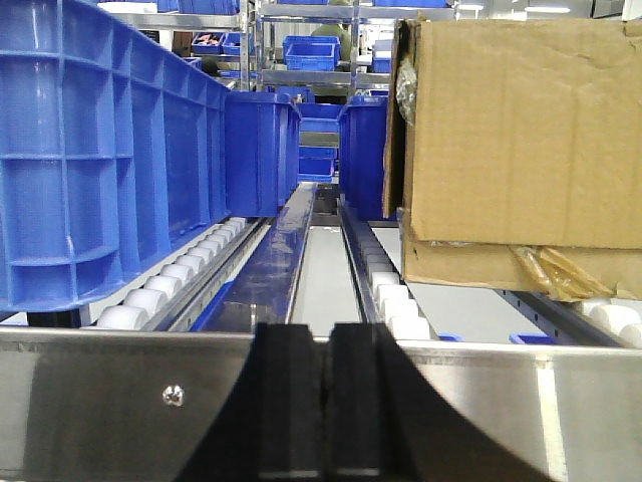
- How far does the blue ribbed crate seen at (101, 152) lie from the point of view of this shot? Answer in centimetres.
- 28 cm.
- How far does pixel (453, 121) lie from the point of view of this shot? Answer in centimetres.
- 35 cm.
- How far does pixel (450, 45) lie from the point of view of this shot? Answer in centimetres.
- 34 cm.
- How far does pixel (118, 371) lie from the point of view of this shot? Answer in centimetres.
- 21 cm.
- How far does the brown cardboard box seen at (517, 141) lie from the point of view of this shot? Answer in centimetres.
- 34 cm.
